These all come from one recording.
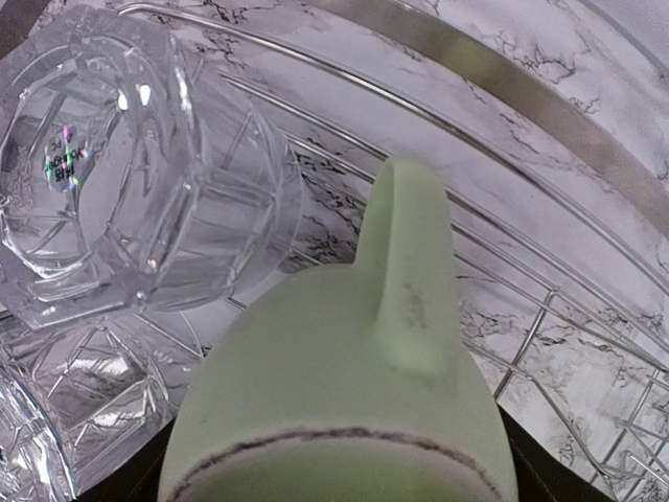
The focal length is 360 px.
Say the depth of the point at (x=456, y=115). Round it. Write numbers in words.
seventeen centimetres
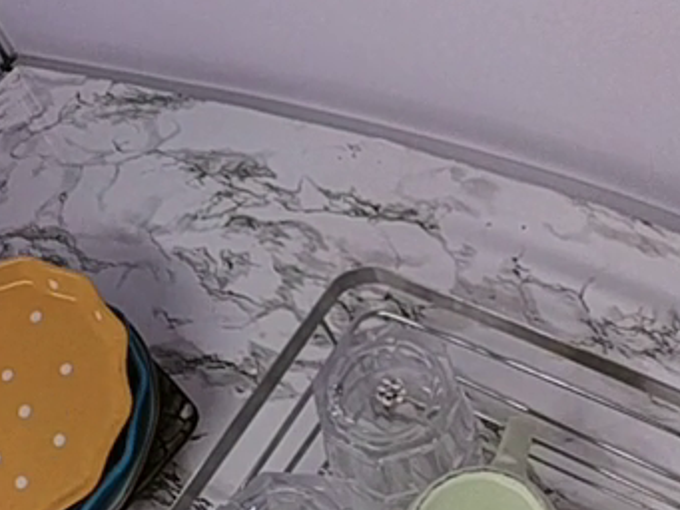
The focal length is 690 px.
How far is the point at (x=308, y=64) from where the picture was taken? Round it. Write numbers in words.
fifty-eight centimetres
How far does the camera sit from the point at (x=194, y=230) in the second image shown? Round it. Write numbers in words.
fifty-three centimetres
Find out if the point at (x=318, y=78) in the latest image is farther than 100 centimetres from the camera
no
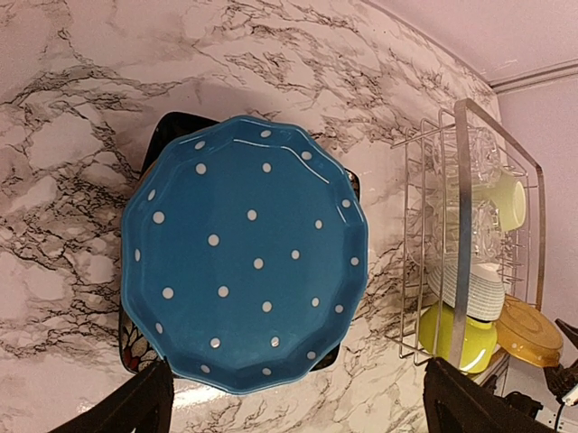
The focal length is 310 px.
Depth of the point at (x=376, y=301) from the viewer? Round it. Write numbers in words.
thirty-four centimetres
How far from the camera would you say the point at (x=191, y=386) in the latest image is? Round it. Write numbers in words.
twenty-two centimetres
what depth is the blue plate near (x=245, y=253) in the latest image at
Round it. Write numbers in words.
twenty-one centimetres
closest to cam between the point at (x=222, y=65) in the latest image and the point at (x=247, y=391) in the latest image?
the point at (x=247, y=391) in the latest image
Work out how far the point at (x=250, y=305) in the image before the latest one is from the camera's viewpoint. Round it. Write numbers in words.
forty-eight centimetres
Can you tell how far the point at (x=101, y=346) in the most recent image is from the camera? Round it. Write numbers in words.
eighteen centimetres
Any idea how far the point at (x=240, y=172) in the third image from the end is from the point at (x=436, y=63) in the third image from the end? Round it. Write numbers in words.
twelve centimetres
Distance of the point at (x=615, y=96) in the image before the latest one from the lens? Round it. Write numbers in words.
forty-four centimetres
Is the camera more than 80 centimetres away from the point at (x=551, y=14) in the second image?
no
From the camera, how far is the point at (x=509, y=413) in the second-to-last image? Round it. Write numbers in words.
forty centimetres
